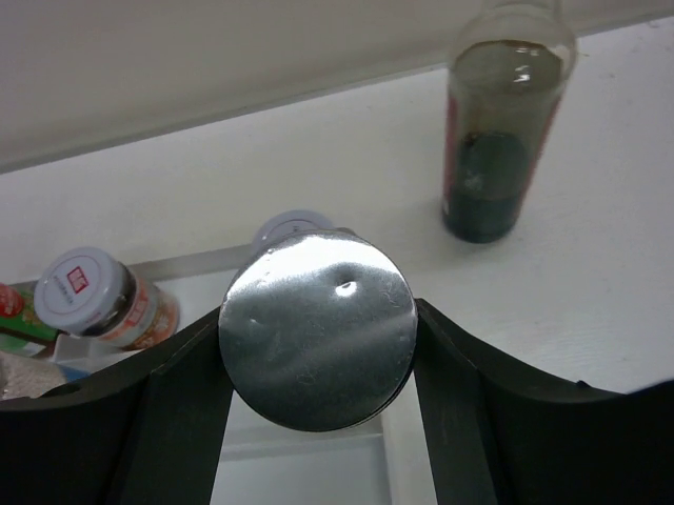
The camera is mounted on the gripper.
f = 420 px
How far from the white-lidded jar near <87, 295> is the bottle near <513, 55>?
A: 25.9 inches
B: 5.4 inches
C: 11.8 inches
C
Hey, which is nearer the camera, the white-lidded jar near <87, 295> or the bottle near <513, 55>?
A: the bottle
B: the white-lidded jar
A
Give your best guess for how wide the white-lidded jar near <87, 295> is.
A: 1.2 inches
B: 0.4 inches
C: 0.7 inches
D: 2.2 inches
D
